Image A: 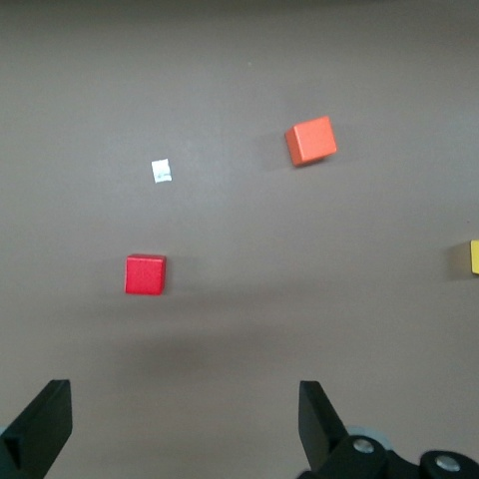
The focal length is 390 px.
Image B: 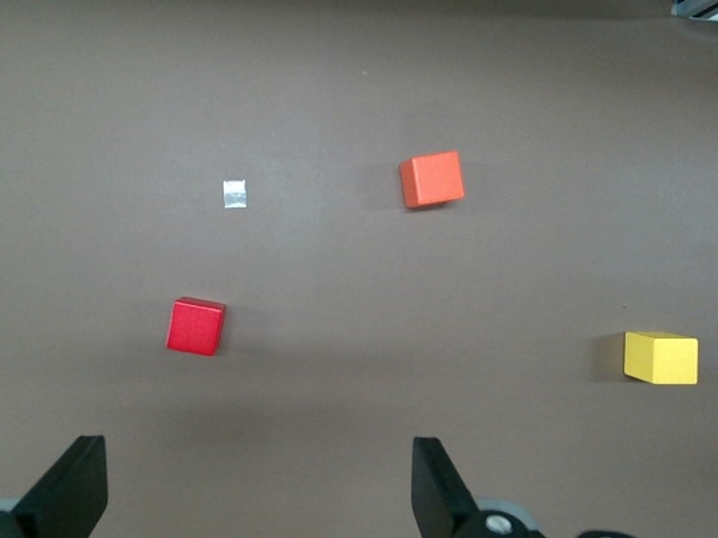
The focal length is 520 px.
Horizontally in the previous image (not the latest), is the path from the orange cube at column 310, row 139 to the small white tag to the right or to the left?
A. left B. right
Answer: A
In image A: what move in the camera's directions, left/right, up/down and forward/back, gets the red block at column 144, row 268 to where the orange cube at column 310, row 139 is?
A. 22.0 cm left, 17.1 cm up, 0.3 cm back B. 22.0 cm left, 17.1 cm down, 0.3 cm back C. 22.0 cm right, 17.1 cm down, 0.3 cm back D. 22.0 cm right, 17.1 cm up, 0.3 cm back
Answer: D
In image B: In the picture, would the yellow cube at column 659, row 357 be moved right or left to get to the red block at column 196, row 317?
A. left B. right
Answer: A
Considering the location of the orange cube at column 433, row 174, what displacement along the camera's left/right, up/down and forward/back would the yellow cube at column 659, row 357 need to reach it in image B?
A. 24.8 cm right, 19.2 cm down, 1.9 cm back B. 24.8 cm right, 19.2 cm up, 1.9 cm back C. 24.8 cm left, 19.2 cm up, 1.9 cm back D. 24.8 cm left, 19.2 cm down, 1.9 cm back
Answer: C
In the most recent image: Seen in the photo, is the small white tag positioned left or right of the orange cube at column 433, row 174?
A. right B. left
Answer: B
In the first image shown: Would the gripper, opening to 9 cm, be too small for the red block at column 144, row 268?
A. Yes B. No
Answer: B
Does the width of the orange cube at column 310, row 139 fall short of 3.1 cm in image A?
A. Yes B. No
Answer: B
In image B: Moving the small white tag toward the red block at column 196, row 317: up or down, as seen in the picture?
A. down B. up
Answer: A
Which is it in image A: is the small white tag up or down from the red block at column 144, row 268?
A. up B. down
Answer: A
